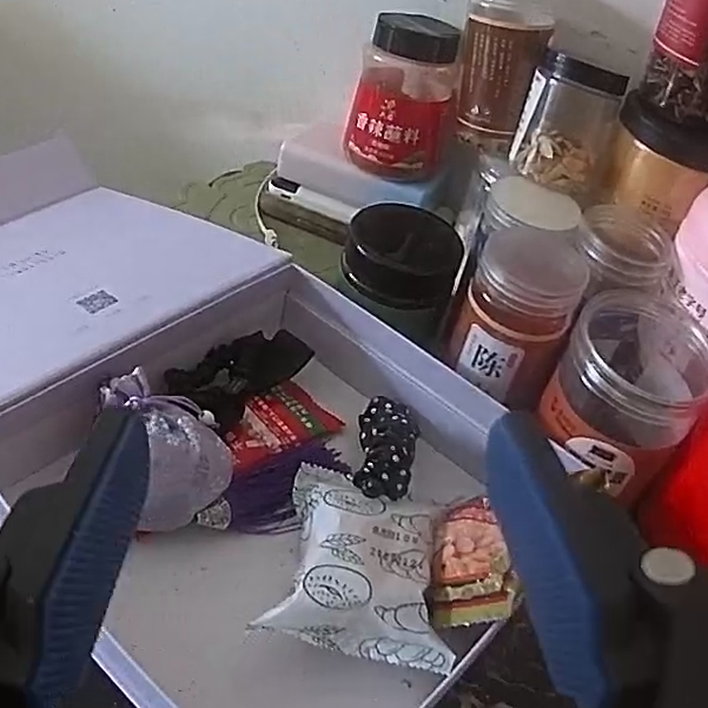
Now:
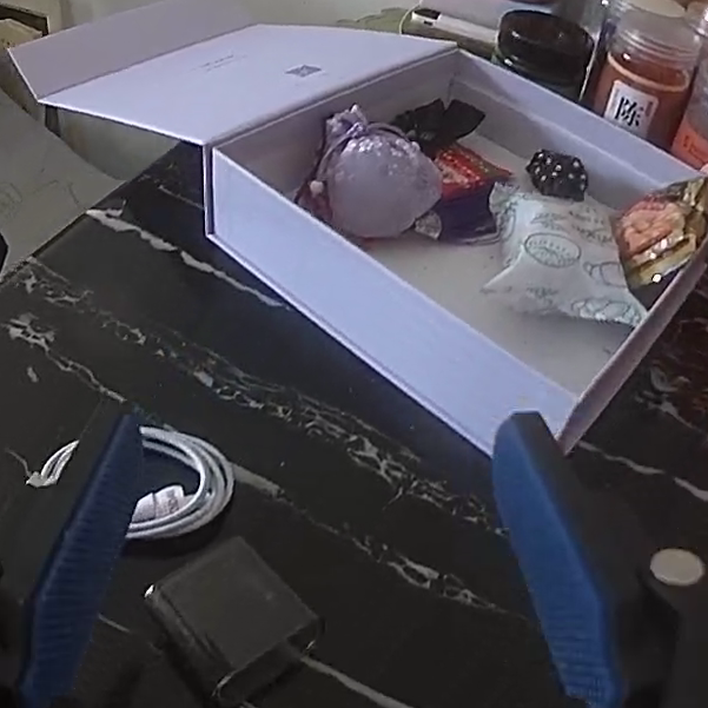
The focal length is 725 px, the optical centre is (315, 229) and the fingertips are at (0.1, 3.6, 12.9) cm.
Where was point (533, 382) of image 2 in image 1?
out of view
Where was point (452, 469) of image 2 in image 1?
out of view
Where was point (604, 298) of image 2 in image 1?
[400, 640]
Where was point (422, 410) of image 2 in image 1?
out of view
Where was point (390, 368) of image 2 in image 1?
[140, 702]
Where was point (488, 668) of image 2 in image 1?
out of view
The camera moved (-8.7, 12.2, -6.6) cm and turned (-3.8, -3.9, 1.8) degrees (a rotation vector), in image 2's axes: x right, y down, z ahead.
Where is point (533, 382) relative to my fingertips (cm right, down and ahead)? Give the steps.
Same point in image 1: out of view, so can't triangulate
Estimated depth ≈ 27.7 cm
Right of the camera ≈ 8.7 cm
Down from the camera ≈ 6.1 cm
Offset = (right, down, depth) − fingertips = (8.7, 6.1, 27.7) − (0.1, 3.6, 12.9) = (8.6, 2.5, 14.8) cm
Between the fingers? no
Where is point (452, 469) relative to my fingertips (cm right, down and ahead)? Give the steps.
Same point in image 1: out of view, so can't triangulate
Estimated depth ≈ 30.6 cm
Right of the camera ≈ 6.1 cm
Down from the camera ≈ 10.7 cm
Offset = (right, down, depth) − fingertips = (6.1, 10.7, 30.6) − (0.1, 3.6, 12.9) = (6.0, 7.1, 17.7) cm
Between the fingers? no
